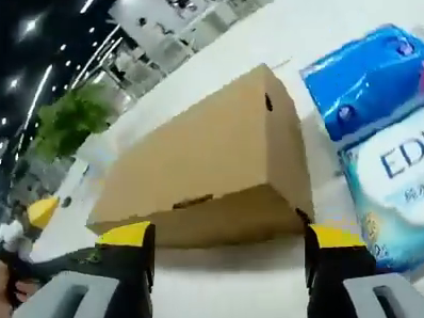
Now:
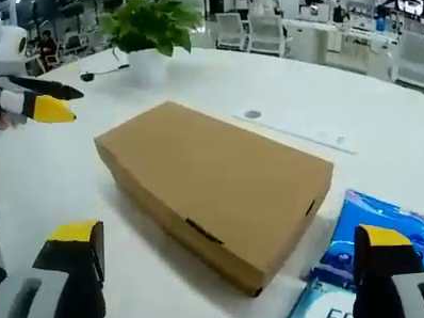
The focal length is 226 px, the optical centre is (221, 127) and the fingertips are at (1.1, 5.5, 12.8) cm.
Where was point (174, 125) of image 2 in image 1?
[134, 159]
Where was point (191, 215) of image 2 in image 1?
[175, 200]
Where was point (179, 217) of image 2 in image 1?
[169, 211]
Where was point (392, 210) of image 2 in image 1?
[350, 46]
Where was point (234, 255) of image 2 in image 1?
[230, 194]
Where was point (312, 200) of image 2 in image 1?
[265, 95]
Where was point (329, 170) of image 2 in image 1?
[265, 68]
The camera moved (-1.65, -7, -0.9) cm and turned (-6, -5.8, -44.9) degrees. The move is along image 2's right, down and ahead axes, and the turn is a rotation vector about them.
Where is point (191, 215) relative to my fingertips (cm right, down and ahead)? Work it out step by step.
In image 1: (175, 200)
Lens distortion: small
Corrected for the turn = (175, 200) rotated by (6, 5.8, 44.9) degrees = (169, 133)
Parallax in y = 133 − 215 = -82 px
Pixels from centre = 133 − 127 = 6 px
Depth = (focal length × move down − pixels from centre × move ahead) ÷ parallax = (226 × (-7) − 6 × (-0.9)) ÷ (-82) = (-1582 − (-5.4)) ÷ (-82) = -1576.6 ÷ (-82) = 19.2 cm
Right of the camera ≈ -2.7 cm
Down from the camera ≈ 7.9 cm
Offset = (right, down, depth) − fingertips = (-2.7, 7.9, 19.2) − (1.1, 5.5, 12.8) = (-3.8, 2.4, 6.4) cm
If I closed now, would that point be between the fingertips? no
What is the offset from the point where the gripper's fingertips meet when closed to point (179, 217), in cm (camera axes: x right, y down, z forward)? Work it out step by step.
In image 1: (169, 211)
Lens distortion: small
Corrected for the turn = (169, 211) rotated by (6, 5.8, 44.9) degrees = (158, 136)
Parallax in y = 136 − 217 = -81 px
Pixels from centre = 136 − 127 = 9 px
Depth = (focal length × move down − pixels from centre × move ahead) ÷ parallax = (226 × (-7) − 9 × (-0.9)) ÷ (-81) = (-1582 − (-8.1)) ÷ (-81) = -1573.9 ÷ (-81) = 19.4 cm
Right of the camera ≈ -3.9 cm
Down from the camera ≈ 8.3 cm
Offset = (right, down, depth) − fingertips = (-3.9, 8.3, 19.4) − (1.1, 5.5, 12.8) = (-5.0, 2.8, 6.6) cm
If I closed now, would that point be between the fingertips? no
